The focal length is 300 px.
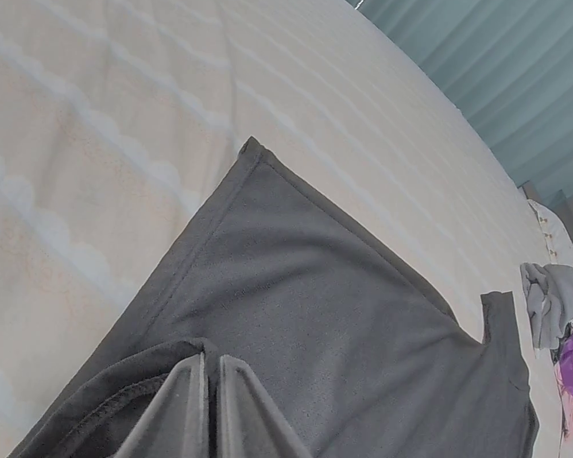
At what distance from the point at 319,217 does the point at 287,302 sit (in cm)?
8.4

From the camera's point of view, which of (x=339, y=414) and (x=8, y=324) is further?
(x=339, y=414)

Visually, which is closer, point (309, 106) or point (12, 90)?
point (12, 90)

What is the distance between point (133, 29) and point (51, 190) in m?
0.203

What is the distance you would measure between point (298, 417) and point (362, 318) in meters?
0.093

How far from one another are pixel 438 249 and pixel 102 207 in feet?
1.248

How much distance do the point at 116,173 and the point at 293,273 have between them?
136 millimetres

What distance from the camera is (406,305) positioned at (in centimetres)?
27.5

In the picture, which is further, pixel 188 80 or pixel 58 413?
pixel 188 80

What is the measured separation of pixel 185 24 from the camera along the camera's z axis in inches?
11.14

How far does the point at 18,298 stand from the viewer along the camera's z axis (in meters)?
0.103

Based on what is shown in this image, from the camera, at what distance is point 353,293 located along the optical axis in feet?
0.778

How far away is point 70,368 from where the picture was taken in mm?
108

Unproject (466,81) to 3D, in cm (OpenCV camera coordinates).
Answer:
(92.4, -69.7, 131.6)

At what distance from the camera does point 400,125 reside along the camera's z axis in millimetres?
517

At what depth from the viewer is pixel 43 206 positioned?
12.5cm

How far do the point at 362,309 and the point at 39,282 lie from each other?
0.723 feet

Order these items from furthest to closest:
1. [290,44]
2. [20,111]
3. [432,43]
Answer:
1. [432,43]
2. [290,44]
3. [20,111]

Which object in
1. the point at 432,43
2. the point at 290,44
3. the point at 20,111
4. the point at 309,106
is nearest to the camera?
the point at 20,111

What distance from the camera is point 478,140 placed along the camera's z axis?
3.550 feet

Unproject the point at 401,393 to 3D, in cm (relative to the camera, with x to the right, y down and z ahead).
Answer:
(9.8, 13.1, 22.6)

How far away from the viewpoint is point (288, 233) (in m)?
0.221

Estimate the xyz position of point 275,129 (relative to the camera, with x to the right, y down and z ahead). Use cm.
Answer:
(-0.8, -9.5, 28.1)
